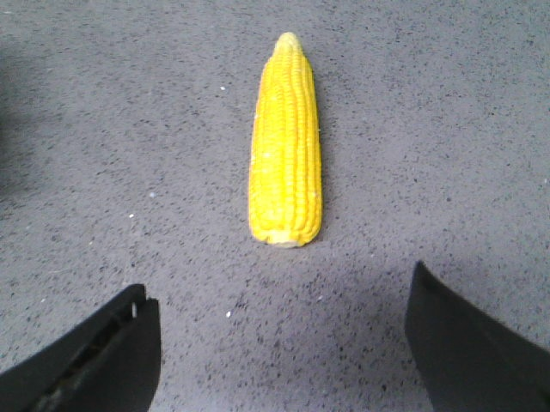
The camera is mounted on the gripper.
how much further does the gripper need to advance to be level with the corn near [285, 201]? Around 15.8 centimetres.
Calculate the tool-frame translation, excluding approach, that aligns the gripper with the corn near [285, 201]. Right: 0.5 centimetres, down: 2.9 centimetres.
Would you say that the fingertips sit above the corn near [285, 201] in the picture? No.
